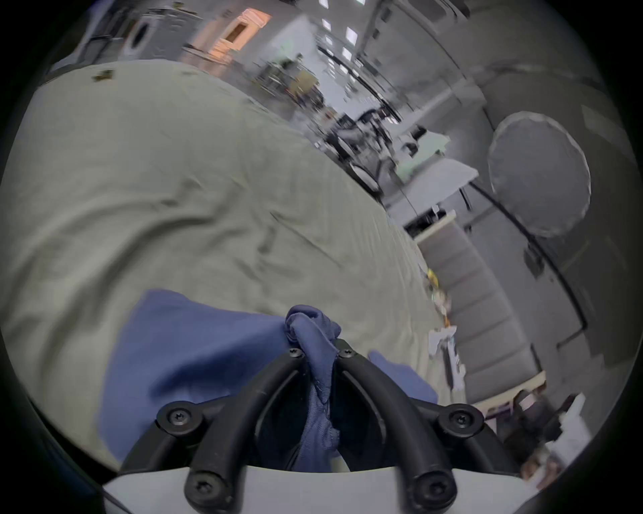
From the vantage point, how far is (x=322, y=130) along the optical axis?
4.48 metres

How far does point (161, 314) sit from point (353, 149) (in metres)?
4.28

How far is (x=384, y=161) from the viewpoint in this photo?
2568 mm

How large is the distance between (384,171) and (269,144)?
270.3cm

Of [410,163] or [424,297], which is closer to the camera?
[424,297]

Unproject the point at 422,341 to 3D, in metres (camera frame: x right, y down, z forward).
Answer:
(0.297, 0.247, 0.482)

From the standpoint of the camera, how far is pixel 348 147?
11.490 ft

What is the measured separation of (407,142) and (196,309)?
303.7 centimetres

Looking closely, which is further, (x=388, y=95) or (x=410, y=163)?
(x=388, y=95)

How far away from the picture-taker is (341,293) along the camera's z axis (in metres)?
0.33

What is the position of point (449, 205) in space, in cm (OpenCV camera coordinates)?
(602.6, -245.1, 750.2)

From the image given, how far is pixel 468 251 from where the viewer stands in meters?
0.90

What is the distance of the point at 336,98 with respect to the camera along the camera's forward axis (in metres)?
5.13

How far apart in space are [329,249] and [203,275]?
25.0 cm

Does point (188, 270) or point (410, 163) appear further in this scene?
point (410, 163)

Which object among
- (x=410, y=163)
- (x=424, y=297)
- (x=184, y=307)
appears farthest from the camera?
(x=410, y=163)

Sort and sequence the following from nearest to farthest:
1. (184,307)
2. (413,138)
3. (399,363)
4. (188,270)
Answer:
(184,307)
(188,270)
(399,363)
(413,138)

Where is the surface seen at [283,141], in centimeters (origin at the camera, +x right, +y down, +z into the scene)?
(-12.7, -38.6, 55.1)

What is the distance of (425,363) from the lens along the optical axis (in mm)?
424

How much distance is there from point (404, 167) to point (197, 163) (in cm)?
398.1

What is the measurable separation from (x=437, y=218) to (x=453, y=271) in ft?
11.53

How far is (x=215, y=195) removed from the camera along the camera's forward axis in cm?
23.2

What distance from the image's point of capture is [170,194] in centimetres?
17.7
